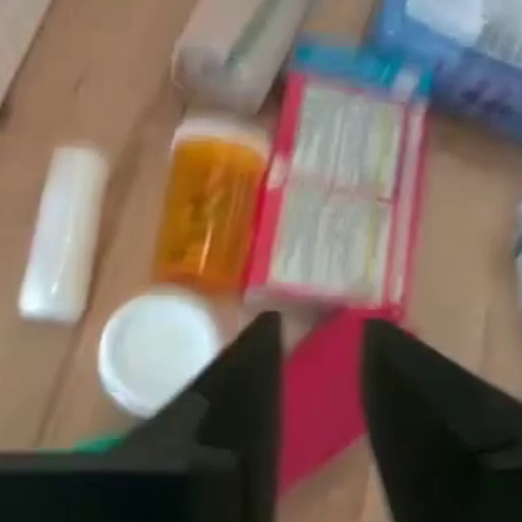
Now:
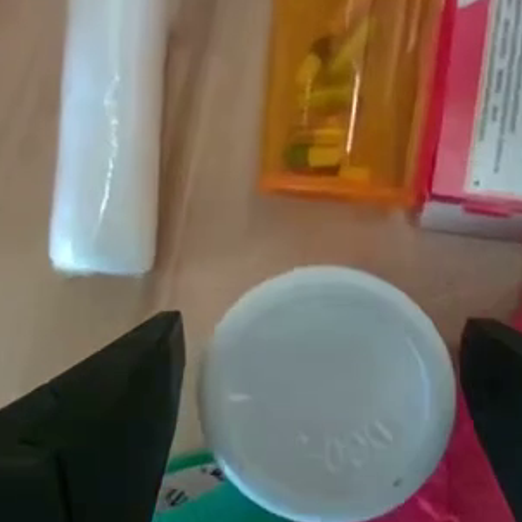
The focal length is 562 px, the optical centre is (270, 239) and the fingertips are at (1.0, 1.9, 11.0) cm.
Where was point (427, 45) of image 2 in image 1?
[249, 207]
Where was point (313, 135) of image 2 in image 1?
[186, 248]
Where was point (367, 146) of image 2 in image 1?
[215, 255]
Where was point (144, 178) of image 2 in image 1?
[83, 265]
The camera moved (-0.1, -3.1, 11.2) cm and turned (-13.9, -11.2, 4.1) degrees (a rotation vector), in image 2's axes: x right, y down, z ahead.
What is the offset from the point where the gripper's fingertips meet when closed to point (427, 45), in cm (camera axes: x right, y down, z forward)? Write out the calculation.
Same point in image 1: (249, 207)
Lens distortion: small
With the camera's turn undone = (249, 207) rotated by (13.9, 11.2, -4.1) degrees = (354, 62)
Shift in x = 354 - 427 = -73 px
Pixels from centre = 354 - 270 = 84 px
Depth = (focal length * move right - pixels from centre * move ahead) / shift = (562 * (-0.1) - 84 * 11.2) / (-73) = (-56.2 - 940.8) / (-73) = -997 / (-73) = 13.7 cm
Right of the camera = (x - centre x) * depth / focal length = (427 - 270) * 13.7 / 562 = 3.8 cm
Down from the camera = (y - centre y) * depth / focal length = (45 - 239) * 13.7 / 562 = -4.7 cm
Offset = (right, down, depth) - fingertips = (3.8, -4.7, 13.7) - (1.0, 1.9, 11.0) = (2.8, -6.6, 2.7) cm
Between the fingers? no
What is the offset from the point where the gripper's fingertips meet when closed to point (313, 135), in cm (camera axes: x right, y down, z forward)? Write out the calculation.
Same point in image 1: (186, 248)
Lens distortion: small, but the point shifts too little to triangulate reliably
Estimated depth: about 14.2 cm
Right of the camera = (x - centre x) * depth / focal length = (313 - 270) * 14.2 / 562 = 1.1 cm
Down from the camera = (y - centre y) * depth / focal length = (135 - 239) * 14.2 / 562 = -2.6 cm
Offset = (right, down, depth) - fingertips = (1.1, -2.6, 14.2) - (1.0, 1.9, 11.0) = (0.1, -4.5, 3.2) cm
Between the fingers? no
